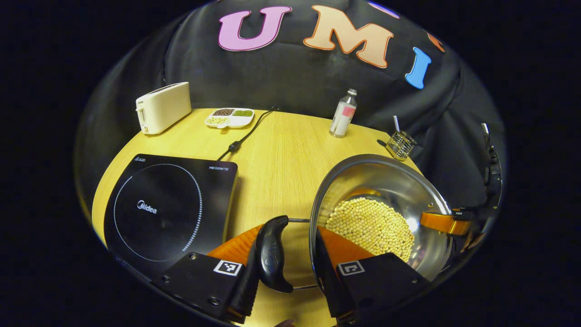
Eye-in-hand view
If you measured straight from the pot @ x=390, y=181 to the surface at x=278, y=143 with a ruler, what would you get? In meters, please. 0.290 m
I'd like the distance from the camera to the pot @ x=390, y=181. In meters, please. 0.199 m
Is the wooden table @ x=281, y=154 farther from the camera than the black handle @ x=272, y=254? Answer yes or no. yes
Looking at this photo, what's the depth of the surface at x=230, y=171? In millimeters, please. 215 mm
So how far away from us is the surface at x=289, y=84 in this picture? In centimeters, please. 48.6 cm
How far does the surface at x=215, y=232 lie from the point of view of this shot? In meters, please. 0.138 m
